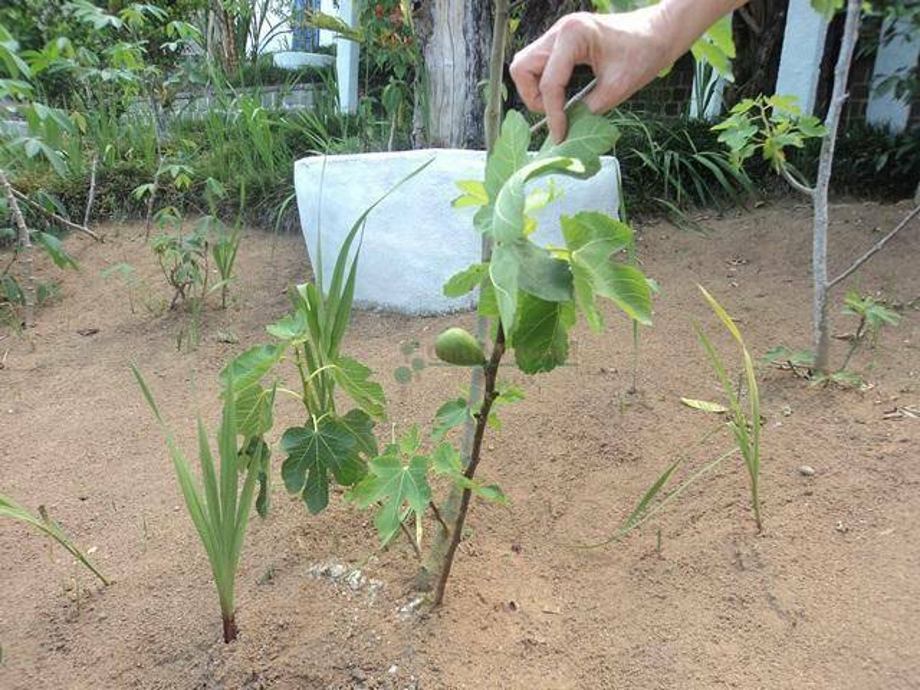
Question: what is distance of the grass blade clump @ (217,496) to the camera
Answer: 762 mm

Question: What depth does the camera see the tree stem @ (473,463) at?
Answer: 754 mm

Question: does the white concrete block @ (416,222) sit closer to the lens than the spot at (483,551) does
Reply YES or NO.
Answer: NO

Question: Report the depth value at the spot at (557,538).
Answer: 944 mm

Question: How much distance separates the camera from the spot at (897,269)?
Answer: 1499 mm

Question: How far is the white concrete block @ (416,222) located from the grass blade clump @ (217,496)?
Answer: 843 mm

